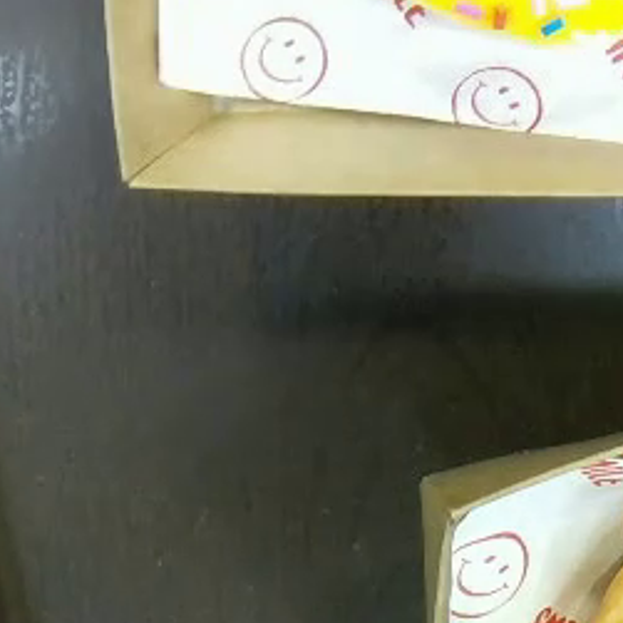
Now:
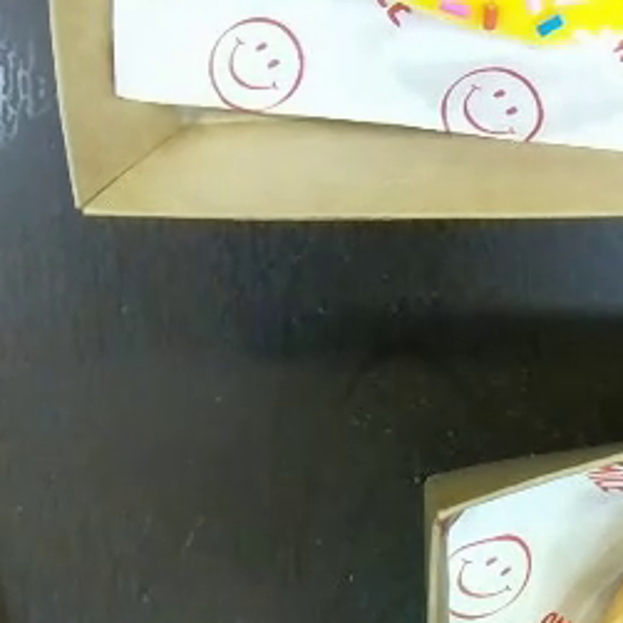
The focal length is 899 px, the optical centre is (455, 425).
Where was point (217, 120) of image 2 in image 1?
[247, 109]
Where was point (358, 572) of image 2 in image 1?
[364, 538]
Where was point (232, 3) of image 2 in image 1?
[263, 3]
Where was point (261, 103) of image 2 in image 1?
[288, 94]
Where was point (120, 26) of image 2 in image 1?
[162, 21]
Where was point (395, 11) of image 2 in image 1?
[411, 14]
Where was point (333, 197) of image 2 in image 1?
[356, 176]
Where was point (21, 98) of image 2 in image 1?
[61, 85]
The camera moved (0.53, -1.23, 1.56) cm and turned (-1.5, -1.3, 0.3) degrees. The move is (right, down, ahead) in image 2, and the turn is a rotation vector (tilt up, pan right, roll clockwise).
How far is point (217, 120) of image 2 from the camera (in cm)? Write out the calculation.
Match in image 1: (247, 109)
Lens distortion: too large to triangulate
Depth ≈ 16.0 cm
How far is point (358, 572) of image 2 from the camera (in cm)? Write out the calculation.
Match in image 1: (364, 538)
Lens distortion: small
Without the rotation = (364, 538) rotated by (1.5, 1.3, -0.3) degrees = (385, 514)
Parallax in y = 514 - 572 = -58 px
Pixels from centre = 514 - 425 = 89 px
Depth = (focal length × move down - pixels from centre × move ahead) / parallax = (899 × (-1.23) - 89 × 1.56) / (-58) = (-1105.77 - 138.84) / (-58) = -1244.61 / (-58) = 21.5 cm
